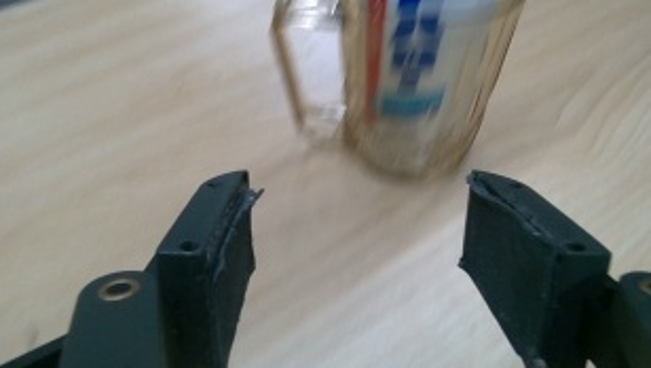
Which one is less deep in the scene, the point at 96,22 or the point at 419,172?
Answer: point at 419,172
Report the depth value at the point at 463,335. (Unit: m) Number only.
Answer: 0.196
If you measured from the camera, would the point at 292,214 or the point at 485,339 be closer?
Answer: point at 485,339
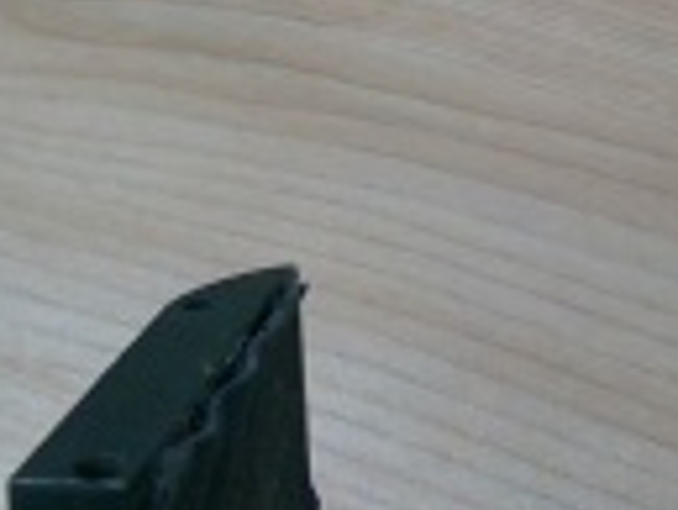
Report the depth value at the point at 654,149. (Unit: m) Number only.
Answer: 0.195
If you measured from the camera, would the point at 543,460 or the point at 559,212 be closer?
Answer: point at 543,460
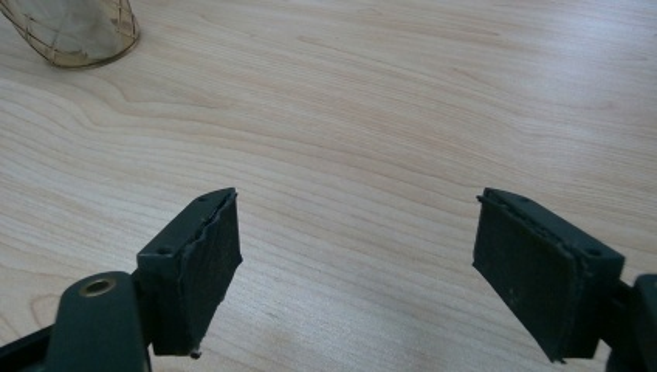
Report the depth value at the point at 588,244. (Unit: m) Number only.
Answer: 0.068
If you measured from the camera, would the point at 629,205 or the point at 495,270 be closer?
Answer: point at 495,270
